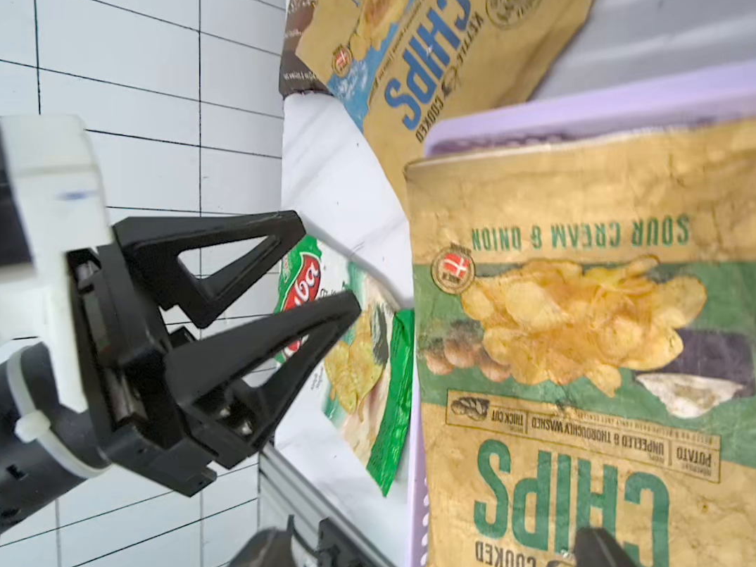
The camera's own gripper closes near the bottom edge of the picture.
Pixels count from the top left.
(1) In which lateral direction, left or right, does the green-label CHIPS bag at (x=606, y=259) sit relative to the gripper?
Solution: Right
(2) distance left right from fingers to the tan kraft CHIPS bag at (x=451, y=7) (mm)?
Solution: Right 13 mm
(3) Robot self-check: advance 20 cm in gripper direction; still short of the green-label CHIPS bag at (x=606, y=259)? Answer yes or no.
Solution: No
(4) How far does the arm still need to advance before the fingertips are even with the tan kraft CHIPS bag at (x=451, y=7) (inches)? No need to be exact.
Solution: Roughly 15 in
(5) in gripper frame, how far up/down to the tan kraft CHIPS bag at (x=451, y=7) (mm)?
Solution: Up 105 mm
